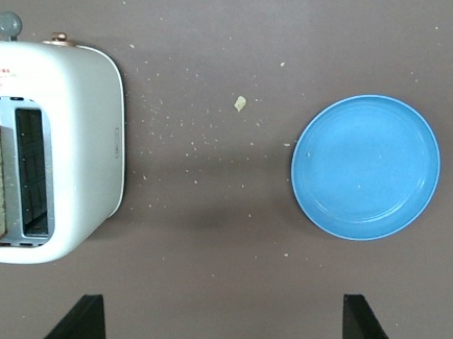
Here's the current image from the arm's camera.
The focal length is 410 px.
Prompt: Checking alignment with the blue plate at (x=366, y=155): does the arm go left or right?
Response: Right, that's it.

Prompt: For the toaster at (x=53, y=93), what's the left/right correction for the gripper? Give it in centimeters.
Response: About 17 cm left, I think.

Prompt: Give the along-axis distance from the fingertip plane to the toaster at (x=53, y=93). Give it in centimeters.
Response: Estimated 22 cm.

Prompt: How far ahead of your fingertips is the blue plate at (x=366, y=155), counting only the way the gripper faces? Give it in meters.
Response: I'd say 0.39 m.

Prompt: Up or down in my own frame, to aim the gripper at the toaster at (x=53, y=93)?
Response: Move the gripper up.

